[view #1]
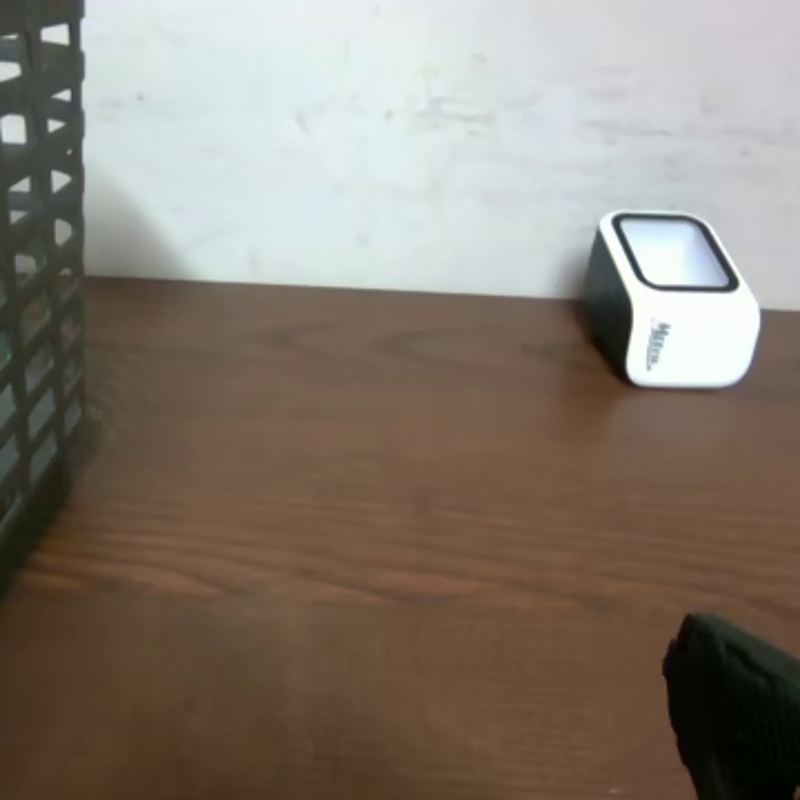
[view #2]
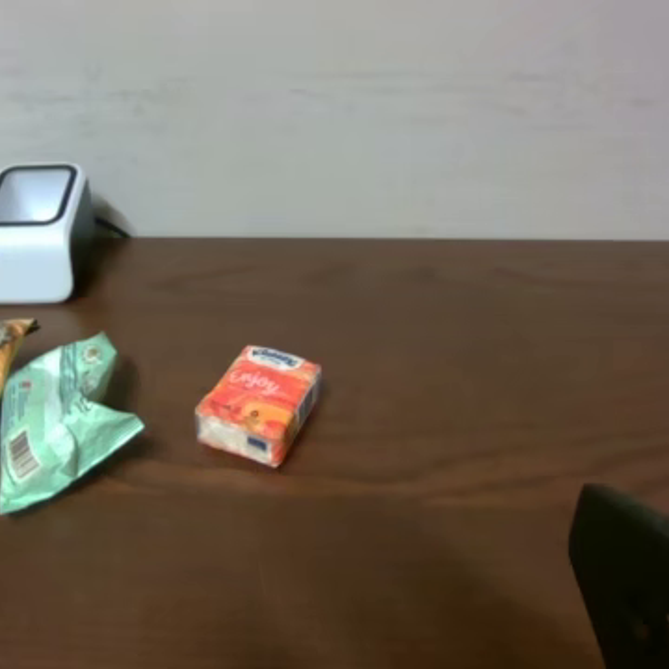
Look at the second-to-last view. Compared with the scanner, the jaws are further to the left in the image.
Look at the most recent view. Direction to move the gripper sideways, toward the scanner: left.
